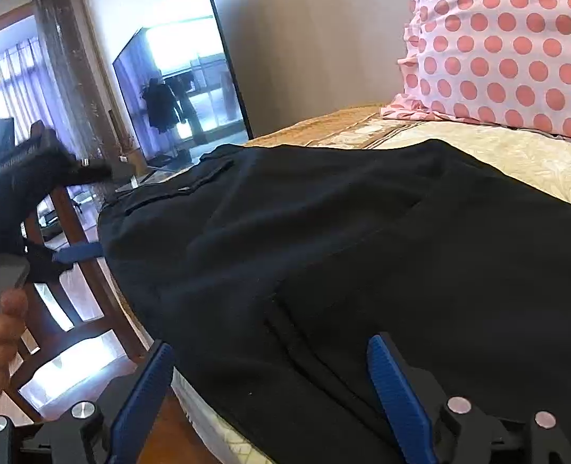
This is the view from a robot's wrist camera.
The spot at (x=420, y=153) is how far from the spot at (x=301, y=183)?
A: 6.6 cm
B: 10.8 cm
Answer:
B
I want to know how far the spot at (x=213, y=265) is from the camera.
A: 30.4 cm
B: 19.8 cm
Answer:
B
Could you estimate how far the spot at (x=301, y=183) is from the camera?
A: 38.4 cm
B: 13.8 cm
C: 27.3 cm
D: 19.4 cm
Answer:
C
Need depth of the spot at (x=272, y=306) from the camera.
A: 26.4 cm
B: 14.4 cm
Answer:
B
